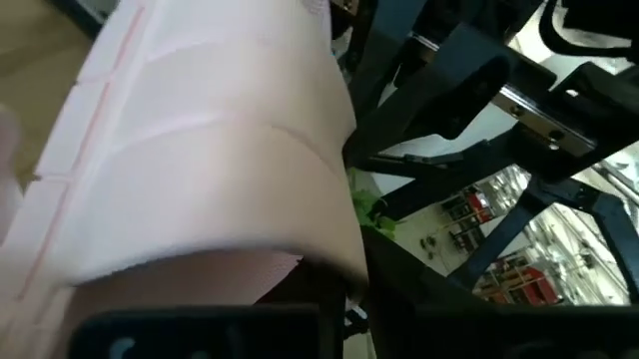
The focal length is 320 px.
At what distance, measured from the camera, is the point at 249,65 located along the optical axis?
89 mm

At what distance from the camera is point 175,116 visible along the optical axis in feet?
0.274

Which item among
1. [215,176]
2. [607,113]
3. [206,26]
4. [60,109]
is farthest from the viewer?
[60,109]

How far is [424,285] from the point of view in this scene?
6.5 centimetres

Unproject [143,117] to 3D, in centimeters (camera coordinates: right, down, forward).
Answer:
(-4.8, -1.7, 8.6)

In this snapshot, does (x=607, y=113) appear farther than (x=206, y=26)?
Yes

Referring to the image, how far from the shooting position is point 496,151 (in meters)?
0.380

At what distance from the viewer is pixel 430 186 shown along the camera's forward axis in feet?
1.314

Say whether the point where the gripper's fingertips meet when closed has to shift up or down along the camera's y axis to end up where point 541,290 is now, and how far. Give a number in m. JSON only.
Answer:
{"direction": "down", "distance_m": 1.231}

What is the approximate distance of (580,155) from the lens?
0.471 ft

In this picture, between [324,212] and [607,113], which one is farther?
[607,113]

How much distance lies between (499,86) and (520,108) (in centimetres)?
1.9

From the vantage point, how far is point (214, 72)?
87 mm

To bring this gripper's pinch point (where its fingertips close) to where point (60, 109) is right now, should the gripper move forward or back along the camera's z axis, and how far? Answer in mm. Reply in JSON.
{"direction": "forward", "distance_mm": 161}

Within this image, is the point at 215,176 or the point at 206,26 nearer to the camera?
the point at 215,176

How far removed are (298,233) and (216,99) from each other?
0.041 m

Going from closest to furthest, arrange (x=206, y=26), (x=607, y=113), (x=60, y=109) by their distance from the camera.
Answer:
(x=206, y=26)
(x=607, y=113)
(x=60, y=109)

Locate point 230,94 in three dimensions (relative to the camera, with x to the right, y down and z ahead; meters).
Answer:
(-0.024, -0.023, 0.084)

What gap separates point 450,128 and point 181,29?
12.6cm

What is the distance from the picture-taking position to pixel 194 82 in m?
0.087

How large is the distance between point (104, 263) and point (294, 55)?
75 mm

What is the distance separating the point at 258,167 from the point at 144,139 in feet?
0.105

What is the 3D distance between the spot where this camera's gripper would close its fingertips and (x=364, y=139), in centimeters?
4.7

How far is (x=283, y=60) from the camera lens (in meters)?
0.096

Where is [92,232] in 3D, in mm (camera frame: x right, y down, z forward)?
(-54, 12, 76)

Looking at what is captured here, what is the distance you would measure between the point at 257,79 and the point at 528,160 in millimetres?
157

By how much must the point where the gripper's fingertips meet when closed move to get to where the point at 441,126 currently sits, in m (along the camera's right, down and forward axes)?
(0.049, -0.047, 0.051)
